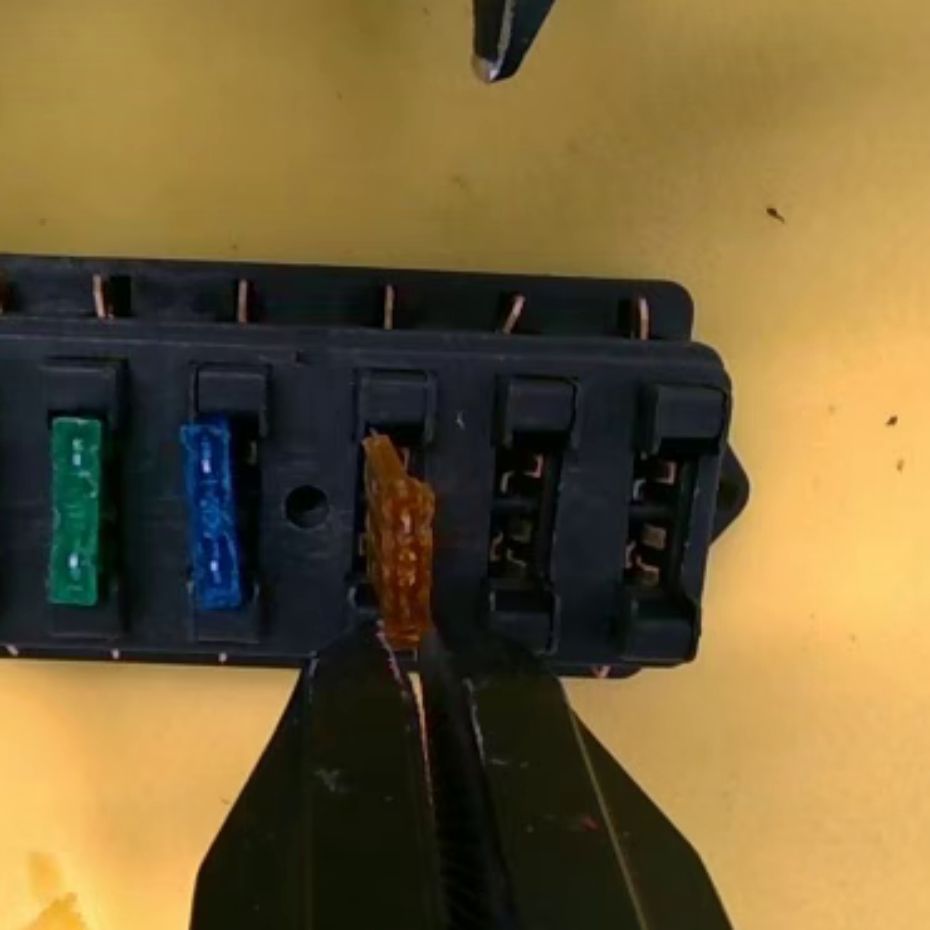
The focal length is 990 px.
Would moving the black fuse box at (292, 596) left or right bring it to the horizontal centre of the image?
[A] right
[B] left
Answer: A
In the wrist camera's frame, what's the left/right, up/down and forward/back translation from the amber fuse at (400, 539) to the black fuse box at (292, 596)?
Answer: 1.2 cm to the left, 0.6 cm down and 0.9 cm forward
